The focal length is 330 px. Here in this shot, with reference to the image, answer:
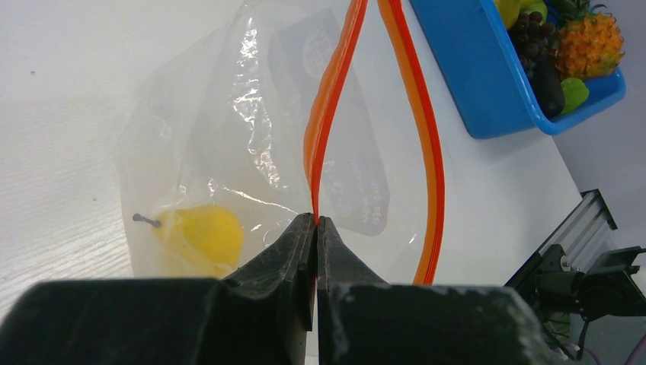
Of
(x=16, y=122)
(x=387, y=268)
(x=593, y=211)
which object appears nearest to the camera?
(x=16, y=122)

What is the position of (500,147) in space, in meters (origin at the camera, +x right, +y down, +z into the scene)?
(0.302, -0.069, 0.576)

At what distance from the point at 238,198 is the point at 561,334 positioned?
558 mm

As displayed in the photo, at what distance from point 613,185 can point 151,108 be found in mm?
847

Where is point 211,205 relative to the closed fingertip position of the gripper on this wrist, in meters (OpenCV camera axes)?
(-0.110, 0.003, 0.177)

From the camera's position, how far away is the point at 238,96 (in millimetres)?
372

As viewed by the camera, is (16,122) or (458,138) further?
(458,138)

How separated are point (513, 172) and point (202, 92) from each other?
51.9cm

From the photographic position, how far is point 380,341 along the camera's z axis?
0.099 ft

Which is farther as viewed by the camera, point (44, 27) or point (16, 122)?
point (44, 27)

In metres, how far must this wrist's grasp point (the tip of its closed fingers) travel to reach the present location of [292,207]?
0.227

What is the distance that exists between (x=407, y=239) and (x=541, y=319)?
0.280 meters

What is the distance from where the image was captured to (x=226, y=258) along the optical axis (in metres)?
0.303

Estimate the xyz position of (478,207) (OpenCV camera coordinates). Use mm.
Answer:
(238, 33, 518)

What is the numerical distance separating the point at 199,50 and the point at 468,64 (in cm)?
37.2

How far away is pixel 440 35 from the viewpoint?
1.670 ft

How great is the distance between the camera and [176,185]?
1.053 feet

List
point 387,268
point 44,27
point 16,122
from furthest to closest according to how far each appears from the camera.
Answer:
point 387,268 > point 44,27 > point 16,122

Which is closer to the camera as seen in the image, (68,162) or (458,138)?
(68,162)

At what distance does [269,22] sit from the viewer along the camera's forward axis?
1.358 feet

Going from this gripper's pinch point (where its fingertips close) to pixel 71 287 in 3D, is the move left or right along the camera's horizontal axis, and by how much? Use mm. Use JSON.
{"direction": "left", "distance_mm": 21}

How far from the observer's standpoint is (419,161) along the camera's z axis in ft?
1.576

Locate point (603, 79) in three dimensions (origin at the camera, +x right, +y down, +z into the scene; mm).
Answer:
(464, -180, 549)

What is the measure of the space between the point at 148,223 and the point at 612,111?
806 millimetres

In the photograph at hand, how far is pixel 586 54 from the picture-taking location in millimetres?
519

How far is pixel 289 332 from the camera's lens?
0.071 m

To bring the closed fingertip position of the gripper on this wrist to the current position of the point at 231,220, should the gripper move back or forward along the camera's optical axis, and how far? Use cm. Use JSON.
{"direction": "forward", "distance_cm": 16.6}
